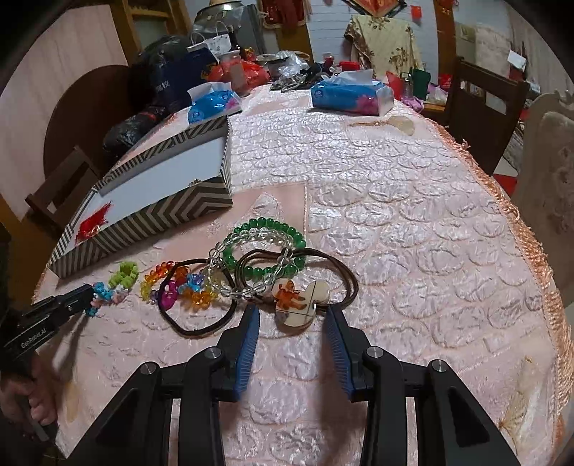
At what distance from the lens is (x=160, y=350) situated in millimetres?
129

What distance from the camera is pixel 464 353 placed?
9.1cm

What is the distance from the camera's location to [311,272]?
14.8 centimetres

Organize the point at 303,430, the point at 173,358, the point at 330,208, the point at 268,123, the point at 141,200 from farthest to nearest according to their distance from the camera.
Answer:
the point at 268,123
the point at 141,200
the point at 330,208
the point at 173,358
the point at 303,430

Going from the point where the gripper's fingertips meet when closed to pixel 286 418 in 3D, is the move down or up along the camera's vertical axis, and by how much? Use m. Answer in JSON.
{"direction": "down", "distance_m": 0.051}

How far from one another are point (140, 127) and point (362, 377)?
116.3 cm

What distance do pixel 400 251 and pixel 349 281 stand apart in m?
0.045

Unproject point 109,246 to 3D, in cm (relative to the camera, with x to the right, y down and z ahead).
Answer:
(-20.9, -0.9, 19.7)

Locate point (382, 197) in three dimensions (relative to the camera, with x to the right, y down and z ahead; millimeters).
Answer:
(83, -51, 180)

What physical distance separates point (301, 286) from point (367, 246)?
0.055m

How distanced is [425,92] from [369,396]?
7.179 ft

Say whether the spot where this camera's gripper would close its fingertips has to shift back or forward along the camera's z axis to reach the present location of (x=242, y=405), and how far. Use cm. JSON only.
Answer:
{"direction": "back", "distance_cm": 2.7}

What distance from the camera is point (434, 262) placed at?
13.2cm

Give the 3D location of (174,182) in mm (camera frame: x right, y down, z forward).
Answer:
(-160, -100, 269)

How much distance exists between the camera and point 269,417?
9.6cm

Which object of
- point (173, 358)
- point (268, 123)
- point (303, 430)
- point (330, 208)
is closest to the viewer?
point (303, 430)

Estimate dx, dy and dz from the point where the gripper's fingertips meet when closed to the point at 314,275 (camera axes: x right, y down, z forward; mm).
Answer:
(16, -23, 16)

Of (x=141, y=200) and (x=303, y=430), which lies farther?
(x=141, y=200)

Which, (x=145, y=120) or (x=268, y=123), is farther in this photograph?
(x=145, y=120)

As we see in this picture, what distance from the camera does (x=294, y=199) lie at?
0.196 m

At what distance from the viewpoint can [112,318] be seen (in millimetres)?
153

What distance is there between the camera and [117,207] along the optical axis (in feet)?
0.914

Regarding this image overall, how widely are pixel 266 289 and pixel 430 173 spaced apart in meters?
0.204

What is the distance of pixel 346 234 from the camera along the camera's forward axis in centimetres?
16.0

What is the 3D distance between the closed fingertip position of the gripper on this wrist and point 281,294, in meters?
0.014

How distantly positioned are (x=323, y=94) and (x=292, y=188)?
258 millimetres

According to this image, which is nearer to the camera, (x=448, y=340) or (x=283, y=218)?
(x=448, y=340)
